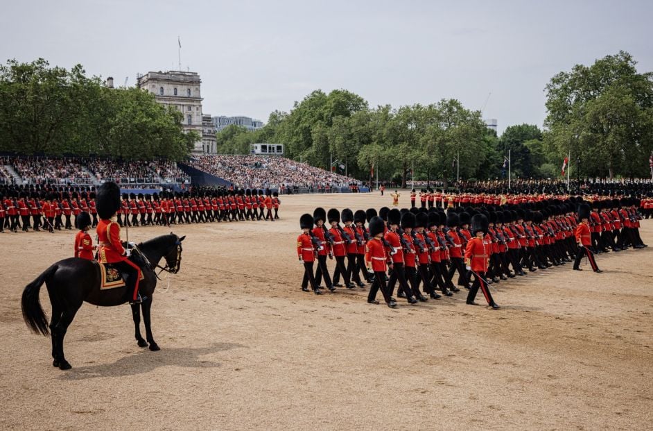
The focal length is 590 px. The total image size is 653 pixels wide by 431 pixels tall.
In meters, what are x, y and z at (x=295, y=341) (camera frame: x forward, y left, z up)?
(8.80, 0.46, -1.87)

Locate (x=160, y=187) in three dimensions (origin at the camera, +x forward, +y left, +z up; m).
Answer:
(54.81, 15.37, 2.57)

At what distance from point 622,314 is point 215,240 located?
1523cm

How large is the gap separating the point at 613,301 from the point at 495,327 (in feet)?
12.2

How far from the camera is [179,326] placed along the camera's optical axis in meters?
9.70

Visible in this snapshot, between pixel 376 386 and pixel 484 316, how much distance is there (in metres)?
4.23

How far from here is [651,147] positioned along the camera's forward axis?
5712 centimetres

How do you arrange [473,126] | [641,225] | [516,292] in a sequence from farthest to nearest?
1. [473,126]
2. [641,225]
3. [516,292]

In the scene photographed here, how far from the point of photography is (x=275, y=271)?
50.5 ft

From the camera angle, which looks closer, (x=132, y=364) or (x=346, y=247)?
(x=132, y=364)

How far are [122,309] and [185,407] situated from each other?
17.7 ft

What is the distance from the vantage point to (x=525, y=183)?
189 feet

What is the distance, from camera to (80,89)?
2090 inches

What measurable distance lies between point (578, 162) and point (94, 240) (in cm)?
4983

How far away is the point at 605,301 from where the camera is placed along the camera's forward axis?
11.8m

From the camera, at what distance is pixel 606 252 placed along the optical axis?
19359 mm

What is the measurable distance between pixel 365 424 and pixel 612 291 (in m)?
9.26

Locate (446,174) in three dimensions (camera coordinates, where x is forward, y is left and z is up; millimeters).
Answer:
(76750, -15594, 5303)

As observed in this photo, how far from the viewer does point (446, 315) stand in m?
10.6

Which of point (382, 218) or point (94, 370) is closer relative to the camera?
point (94, 370)

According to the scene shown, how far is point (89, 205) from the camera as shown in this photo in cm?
2725

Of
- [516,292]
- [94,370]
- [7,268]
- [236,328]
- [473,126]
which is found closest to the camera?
[94,370]

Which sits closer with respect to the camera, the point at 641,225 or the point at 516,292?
the point at 516,292
